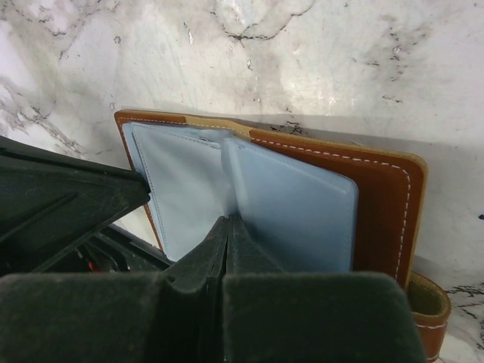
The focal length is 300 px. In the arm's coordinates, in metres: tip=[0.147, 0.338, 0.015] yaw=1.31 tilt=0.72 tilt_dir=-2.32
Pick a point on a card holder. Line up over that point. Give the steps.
Card holder: pixel (204, 174)
Going straight down, the gripper lands at: (238, 217)
Offset right in the image: about -0.012 m
Offset up in the image: about 0.026 m
Image right, in the arm's axes = (cos(yaw), sin(yaw)) = (cos(1.31), sin(1.31)) = (0.258, 0.966)
Image up, in the arm's axes = (-sin(yaw), cos(yaw)) = (-0.966, 0.258)
Move = offset right * image right + offset up * image up = -0.012 * (0.258, 0.966) + 0.026 * (-0.966, 0.258) = (-0.028, -0.005) m
Target = tip + move = (0.147, 0.338) + (-0.028, -0.005) = (0.119, 0.333) m
Length of the move = sqrt((-0.028)^2 + (-0.005)^2) = 0.028 m
Lined up already (within 0.02 m)? 0.028 >= 0.02, so no
